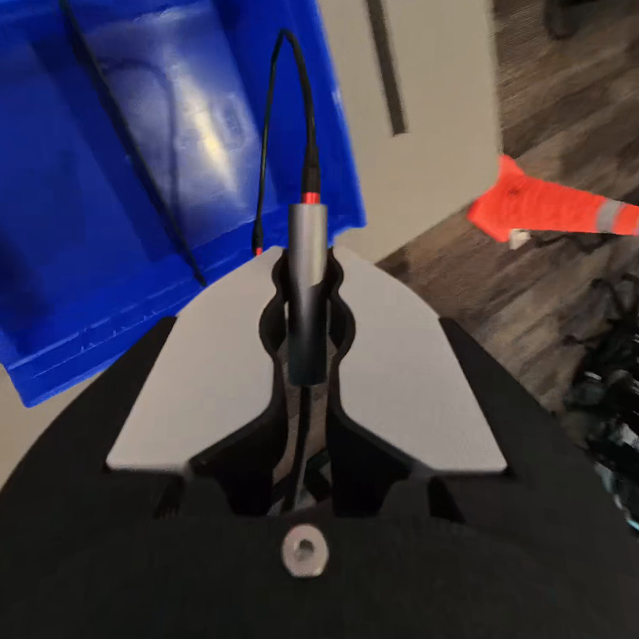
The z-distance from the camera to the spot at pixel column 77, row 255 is 0.32 m.
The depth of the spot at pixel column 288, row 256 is 0.11 m.
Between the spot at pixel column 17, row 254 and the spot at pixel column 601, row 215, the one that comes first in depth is the spot at pixel column 17, row 254.
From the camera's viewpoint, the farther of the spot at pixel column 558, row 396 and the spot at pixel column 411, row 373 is the spot at pixel column 558, row 396.
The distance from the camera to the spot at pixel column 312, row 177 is 0.11 m.
